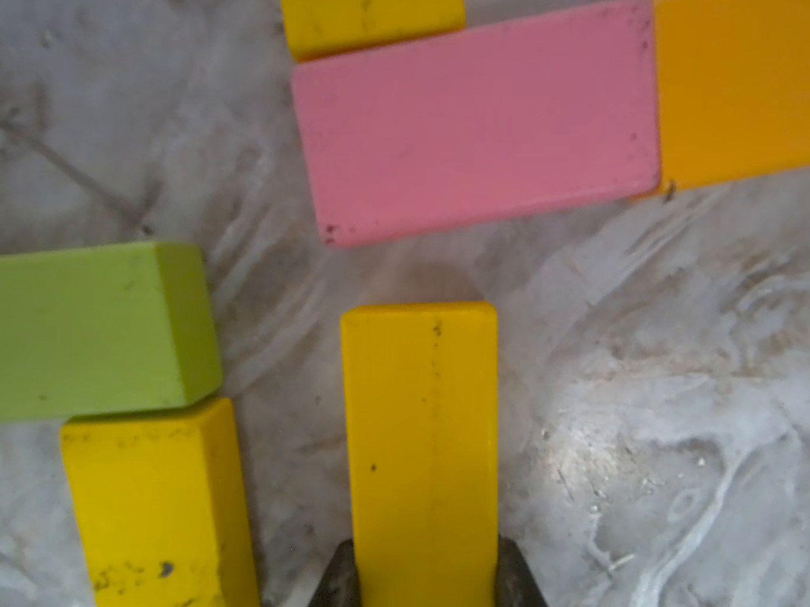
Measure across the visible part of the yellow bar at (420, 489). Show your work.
Real size ≈ 2.8 cm
Opposite edges: (351, 490), (497, 489)
Size in pixels = √((497 - 351)² + (490 - 489)²) = 146 px
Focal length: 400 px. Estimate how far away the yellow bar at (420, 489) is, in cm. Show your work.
Distance from the camera = focal length × real size / size in pixels = 400 × 2.8 / 146 = 7.7 cm
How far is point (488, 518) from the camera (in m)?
0.078
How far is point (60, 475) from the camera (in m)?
0.097
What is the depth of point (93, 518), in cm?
8.3
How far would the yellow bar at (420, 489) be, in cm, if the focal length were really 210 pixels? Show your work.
Distance from the camera = focal length × real size / size in pixels = 210 × 2.8 / 146 = 4.0 cm
